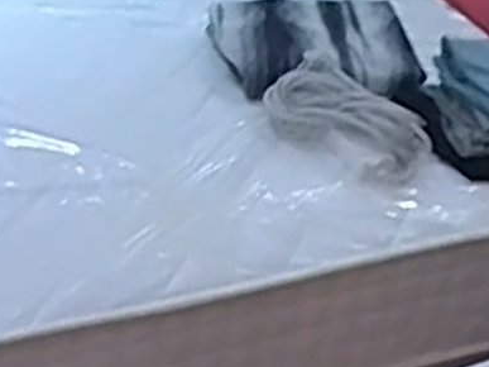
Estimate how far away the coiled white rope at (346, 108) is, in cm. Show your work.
Edge pixels: (278, 78), (413, 169)
Real size ≈ 22.5 cm
Size in the image = sqrt((413 - 278)^2 + (169 - 78)^2) = 163 px
Focal length ≈ 970 px
Depth = focal length * real size / size in the image = 970 * 22.5 / 163 = 133.9 cm
